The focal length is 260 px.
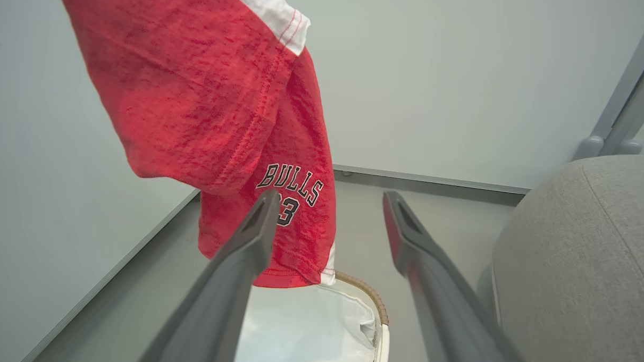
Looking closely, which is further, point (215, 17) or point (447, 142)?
point (447, 142)

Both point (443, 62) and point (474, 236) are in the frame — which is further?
point (474, 236)

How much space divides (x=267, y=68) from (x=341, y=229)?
569 mm

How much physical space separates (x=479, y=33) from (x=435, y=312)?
586 millimetres

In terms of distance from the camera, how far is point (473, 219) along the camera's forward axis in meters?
0.675

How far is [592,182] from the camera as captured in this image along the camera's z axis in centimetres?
29.3

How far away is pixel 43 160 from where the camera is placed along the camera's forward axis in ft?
1.359

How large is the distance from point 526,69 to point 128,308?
3.197 ft

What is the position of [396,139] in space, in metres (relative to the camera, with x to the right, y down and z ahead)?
(0.193, -0.108, 0.671)

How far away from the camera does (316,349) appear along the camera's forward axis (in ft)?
1.408

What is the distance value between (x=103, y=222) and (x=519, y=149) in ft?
3.017

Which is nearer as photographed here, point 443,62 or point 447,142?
point 443,62

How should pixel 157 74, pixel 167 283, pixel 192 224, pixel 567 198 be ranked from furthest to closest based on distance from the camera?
pixel 192 224
pixel 167 283
pixel 567 198
pixel 157 74

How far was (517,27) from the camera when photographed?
45.4 cm

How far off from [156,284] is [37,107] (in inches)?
16.96

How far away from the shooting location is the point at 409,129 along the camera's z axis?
643mm

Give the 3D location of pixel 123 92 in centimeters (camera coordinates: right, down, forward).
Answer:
(-9.3, -4.2, 11.8)

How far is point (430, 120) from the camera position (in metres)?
0.613

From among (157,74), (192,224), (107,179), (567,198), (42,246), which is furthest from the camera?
(192,224)

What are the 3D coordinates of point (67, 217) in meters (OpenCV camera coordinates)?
(-0.469, 0.067, 0.461)

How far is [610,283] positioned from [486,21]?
461 mm

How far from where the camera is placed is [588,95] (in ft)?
1.580

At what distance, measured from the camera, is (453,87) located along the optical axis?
553 millimetres
